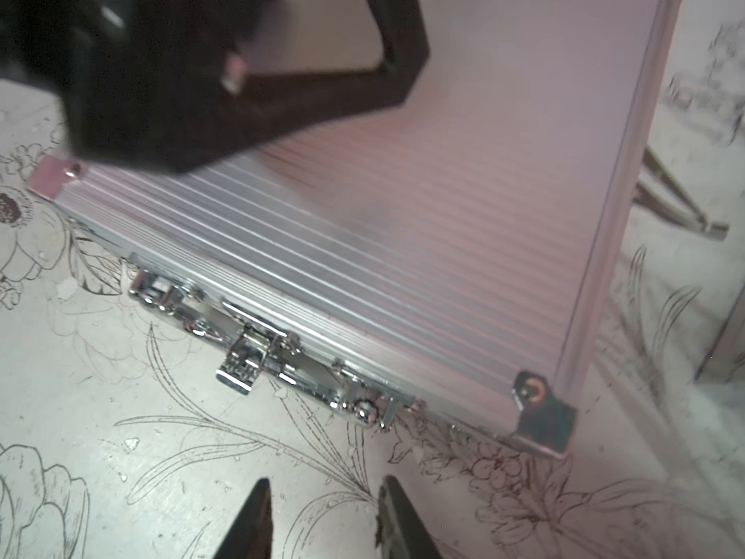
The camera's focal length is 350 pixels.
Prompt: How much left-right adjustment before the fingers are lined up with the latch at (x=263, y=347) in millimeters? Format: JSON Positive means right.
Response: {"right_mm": -24}

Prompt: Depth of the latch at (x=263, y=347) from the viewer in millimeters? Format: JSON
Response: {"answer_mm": 131}

